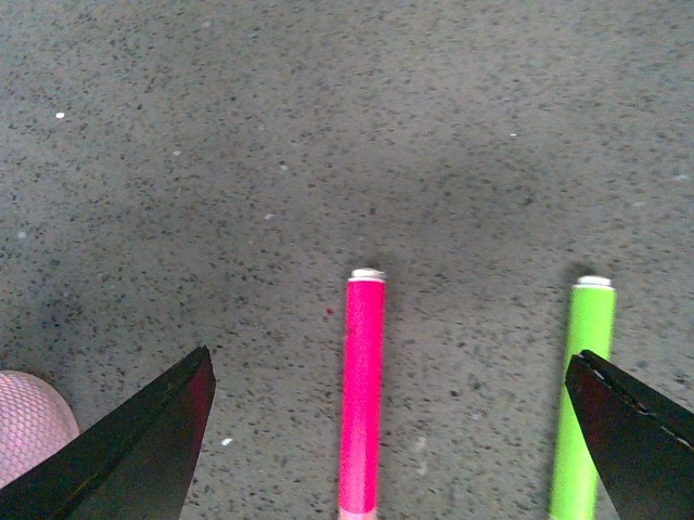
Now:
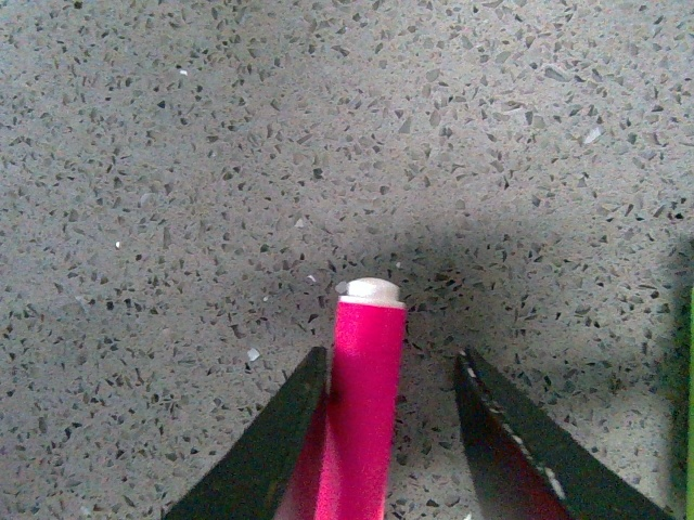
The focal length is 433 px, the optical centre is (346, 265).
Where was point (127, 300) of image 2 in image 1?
[252, 276]
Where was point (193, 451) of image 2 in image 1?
[288, 365]
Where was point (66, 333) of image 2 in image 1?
[213, 293]
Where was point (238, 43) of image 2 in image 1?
[328, 131]
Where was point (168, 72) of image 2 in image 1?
[285, 143]
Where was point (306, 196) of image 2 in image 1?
[364, 223]
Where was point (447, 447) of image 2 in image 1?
[436, 369]
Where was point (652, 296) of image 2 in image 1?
[552, 292]
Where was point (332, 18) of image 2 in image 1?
[385, 122]
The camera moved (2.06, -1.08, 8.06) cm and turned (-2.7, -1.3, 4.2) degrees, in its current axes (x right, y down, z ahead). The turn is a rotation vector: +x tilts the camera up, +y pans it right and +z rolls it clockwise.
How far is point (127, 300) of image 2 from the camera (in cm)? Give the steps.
In image 1: (252, 276)
Lens distortion: small
With the camera's turn undone = (252, 276) rotated by (2.7, 1.3, -4.2) degrees = (263, 262)
Disparity in x = 263 − 127 = 136 px
Pixels from centre = 263 − 346 = -83 px
Depth = (focal length × move right − pixels from centre × move ahead) / disparity = (433 × 2.06 − (-83) × 8.06) / 136 = (891.98 − (-668.98)) / 136 = 1560.96 / 136 = 11.5 cm
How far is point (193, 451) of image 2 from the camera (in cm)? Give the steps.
In image 1: (288, 365)
Lens distortion: small
With the camera's turn undone = (288, 365) rotated by (2.7, 1.3, -4.2) degrees = (305, 347)
Disparity in x = 305 − 193 = 112 px
Pixels from centre = 305 − 346 = -41 px
Depth = (focal length × move right − pixels from centre × move ahead) / disparity = (433 × 2.06 − (-41) × 8.06) / 112 = (891.98 − (-330.46)) / 112 = 1222.44 / 112 = 10.9 cm
